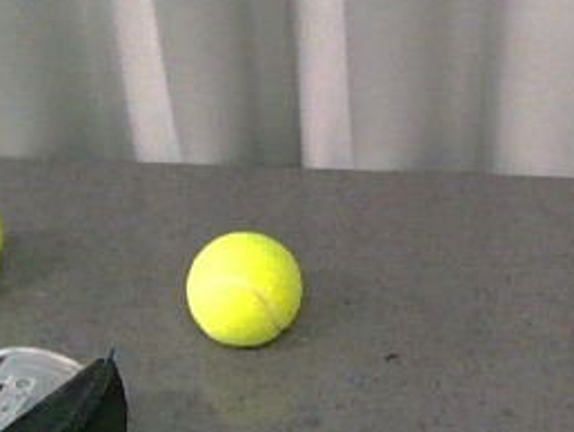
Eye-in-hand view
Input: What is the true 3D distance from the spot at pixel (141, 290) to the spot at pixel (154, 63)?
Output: My estimate is 20.0 cm.
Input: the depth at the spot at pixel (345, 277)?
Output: 60.0 cm, roughly.
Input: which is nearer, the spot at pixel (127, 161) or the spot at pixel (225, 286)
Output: The closer one is the spot at pixel (225, 286).
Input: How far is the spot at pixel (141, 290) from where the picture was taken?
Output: 60.1 cm or so.
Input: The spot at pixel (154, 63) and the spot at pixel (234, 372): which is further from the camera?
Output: The spot at pixel (154, 63), it's more distant.
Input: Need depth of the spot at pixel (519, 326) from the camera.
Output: The depth is 54.4 cm.
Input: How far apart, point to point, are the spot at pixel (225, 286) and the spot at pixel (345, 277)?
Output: Approximately 11.2 cm.
